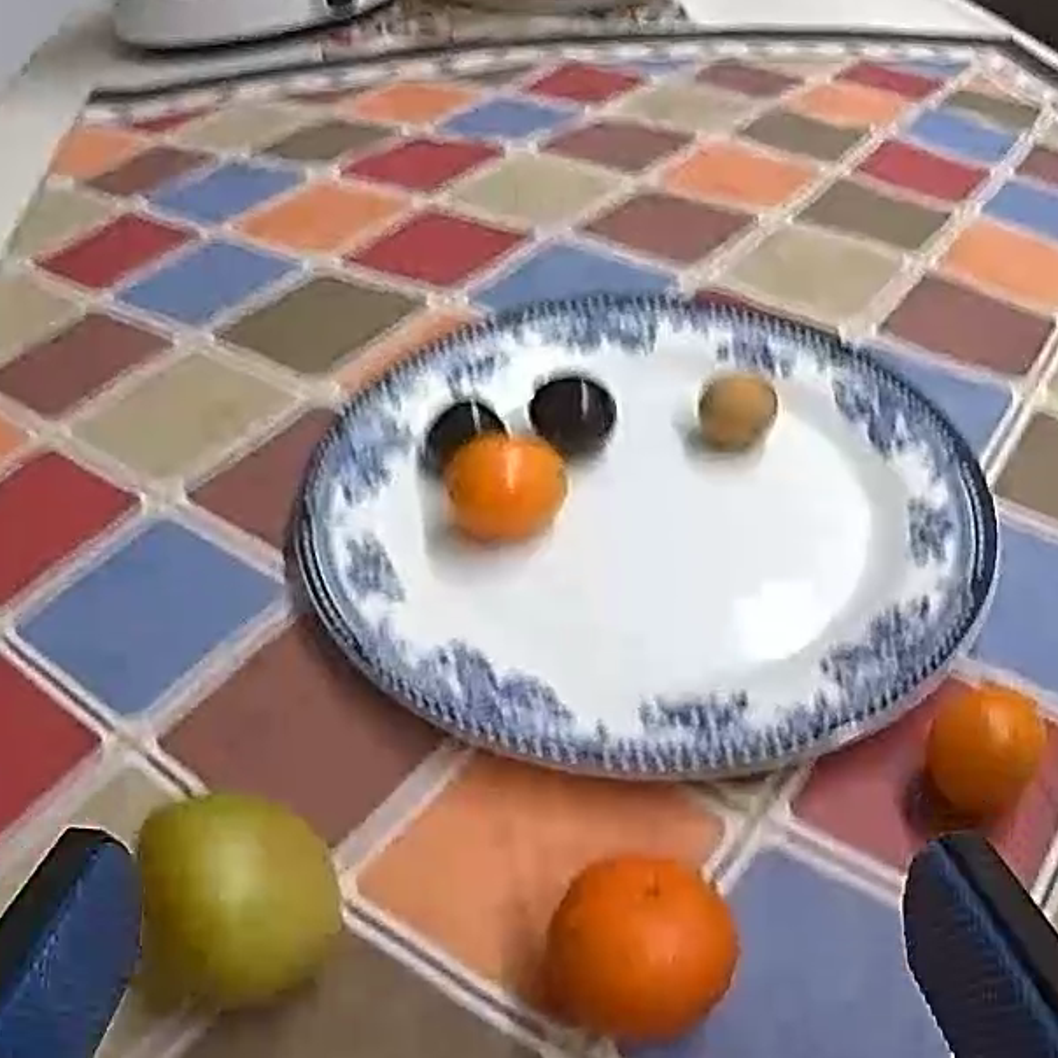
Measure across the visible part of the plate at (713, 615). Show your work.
Real span: about 21.3 cm
Edges: (301, 498), (993, 575)
Span in the image = sqrt((993 - 301)^2 + (575 - 498)^2) = 696 px
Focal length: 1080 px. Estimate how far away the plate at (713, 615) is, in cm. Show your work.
Depth = focal length * real span / span in the image = 1080 * 21.3 / 696 = 33.1 cm
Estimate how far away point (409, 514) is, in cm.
33.6
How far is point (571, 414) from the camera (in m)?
0.348
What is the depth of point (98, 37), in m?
0.832
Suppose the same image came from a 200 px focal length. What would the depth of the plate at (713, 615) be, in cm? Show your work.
Depth = focal length * real span / span in the image = 200 * 21.3 / 696 = 6.1 cm
